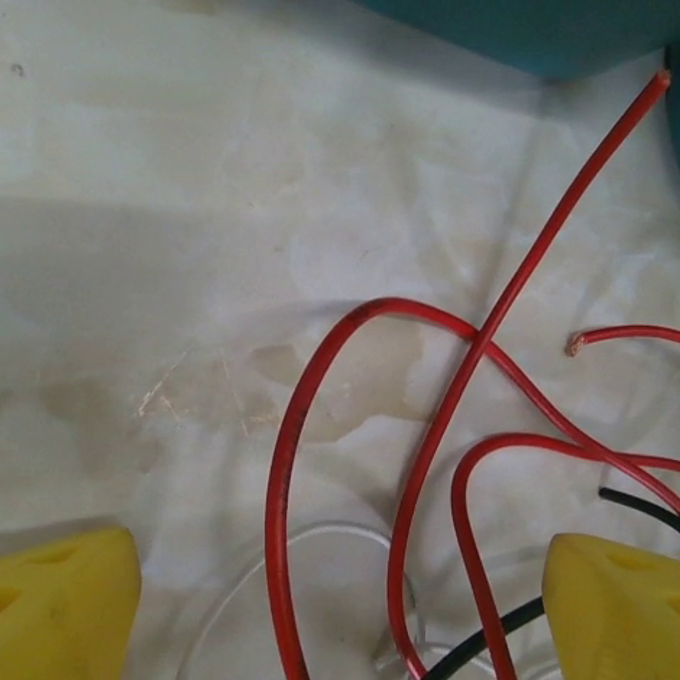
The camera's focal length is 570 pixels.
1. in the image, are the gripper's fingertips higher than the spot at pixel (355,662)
yes
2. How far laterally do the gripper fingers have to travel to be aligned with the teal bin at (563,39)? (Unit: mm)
right 46 mm
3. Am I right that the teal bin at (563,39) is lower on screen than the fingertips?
no
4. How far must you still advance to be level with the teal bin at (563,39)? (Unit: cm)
6.5 cm
